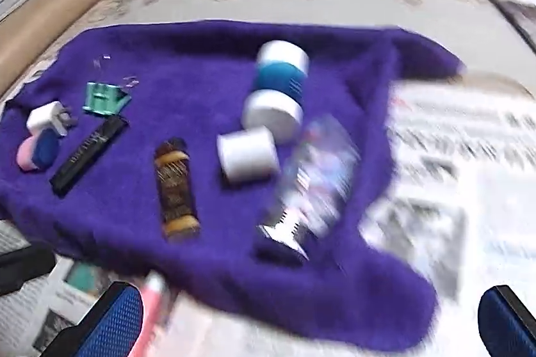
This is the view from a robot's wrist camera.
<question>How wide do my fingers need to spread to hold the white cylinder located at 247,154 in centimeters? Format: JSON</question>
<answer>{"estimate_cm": 3.4}</answer>
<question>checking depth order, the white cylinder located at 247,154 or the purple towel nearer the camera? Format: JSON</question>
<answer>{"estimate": "purple towel"}</answer>
